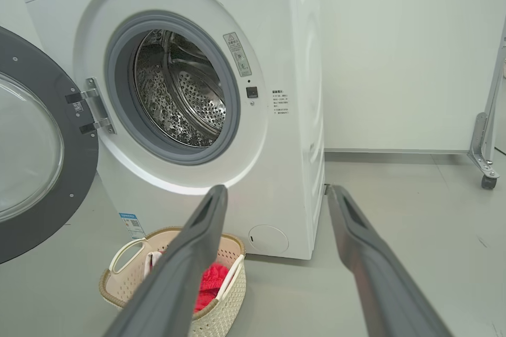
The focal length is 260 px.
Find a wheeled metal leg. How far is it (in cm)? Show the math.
Pixel: (483, 163)
Opposite edges: (475, 121), (487, 189)
Span in the image = sqrt((487 - 475)**2 + (189 - 121)**2) = 69 px
Actual span ~ 25.2 cm
Distance from the camera = focal length * actual span / span in the image = 260 * 25.2 / 69 = 95.0 cm
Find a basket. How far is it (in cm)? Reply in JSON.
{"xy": [212, 320], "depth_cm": 45.0}
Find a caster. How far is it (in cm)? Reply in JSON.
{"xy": [488, 183], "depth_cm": 85.5}
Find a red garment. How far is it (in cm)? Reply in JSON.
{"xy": [208, 291], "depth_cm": 56.2}
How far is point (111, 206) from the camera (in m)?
0.998
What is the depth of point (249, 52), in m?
0.450
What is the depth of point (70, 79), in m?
0.519
